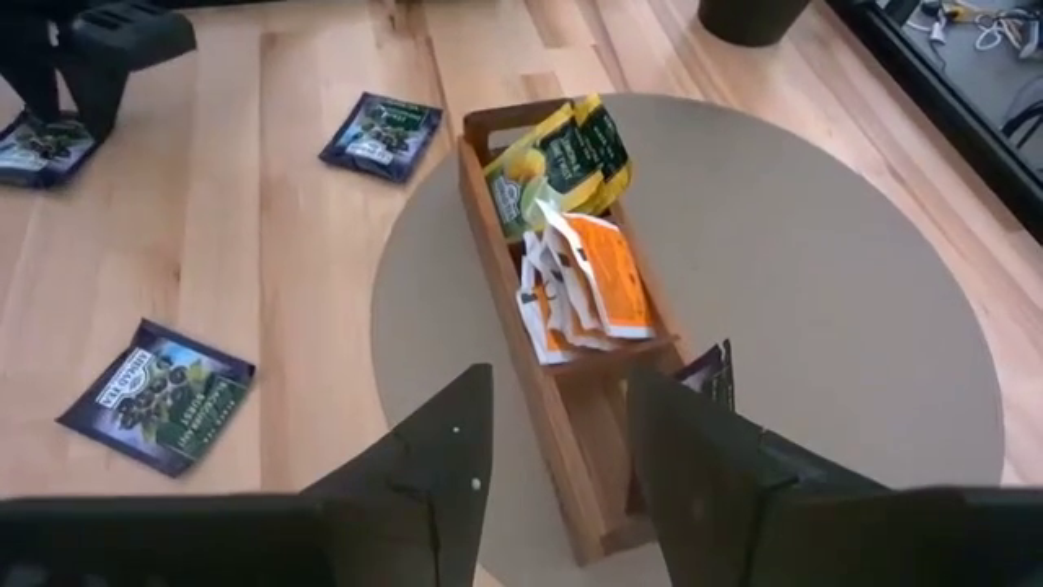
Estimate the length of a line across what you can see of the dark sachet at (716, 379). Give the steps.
Physical span ≈ 2.3 cm
Opposite edges: (700, 357), (734, 403)
Span in the image = sqrt((734 - 700)^2 + (403 - 357)^2) = 57 px
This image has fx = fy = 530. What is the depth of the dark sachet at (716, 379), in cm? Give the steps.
Distance = focal length * physical span / span in the image = 530 * 2.3 / 57 = 21.4 cm
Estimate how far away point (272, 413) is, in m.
0.28
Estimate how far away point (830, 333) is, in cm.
32.4
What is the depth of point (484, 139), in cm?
31.9
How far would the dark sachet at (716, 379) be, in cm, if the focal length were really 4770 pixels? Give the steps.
Distance = focal length * physical span / span in the image = 4770 * 2.3 / 57 = 192.5 cm
